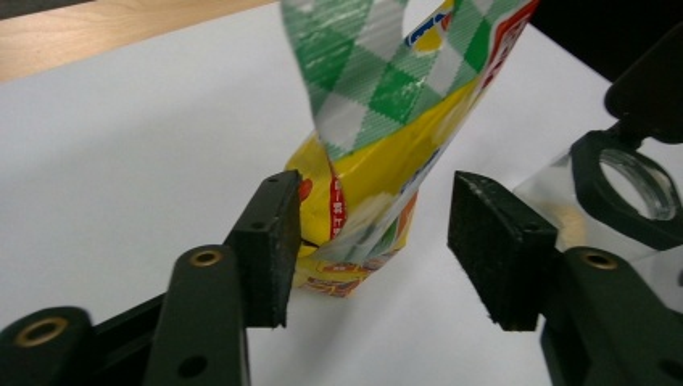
Along the camera's viewing axis, the pouch located at (379, 151) is 3.6 inches out.
For the spot at pixel (277, 73) versus the spot at pixel (176, 279), the deeper object is the spot at pixel (277, 73).
The z-distance from the camera to the spot at pixel (284, 343) is 7.3 inches.
Of the spot at pixel (646, 116) and the spot at pixel (385, 50), nearest the camera position is the spot at pixel (385, 50).
Of the spot at pixel (517, 174) and the spot at pixel (437, 304), the camera is farther from the spot at pixel (517, 174).
